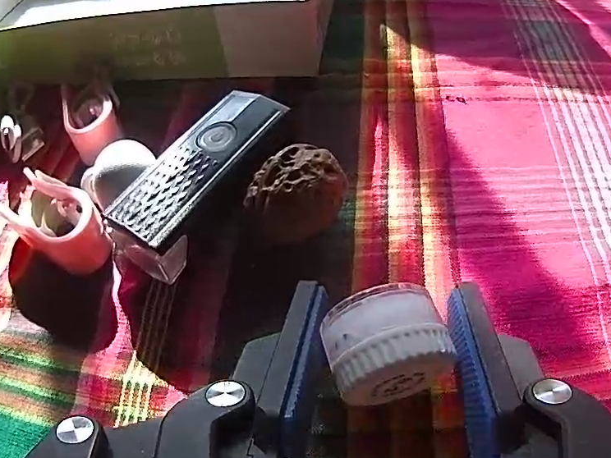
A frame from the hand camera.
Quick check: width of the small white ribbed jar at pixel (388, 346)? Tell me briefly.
Around 2.5 cm across.
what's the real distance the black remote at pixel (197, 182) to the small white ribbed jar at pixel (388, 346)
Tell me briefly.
Estimated: 7.2 cm.
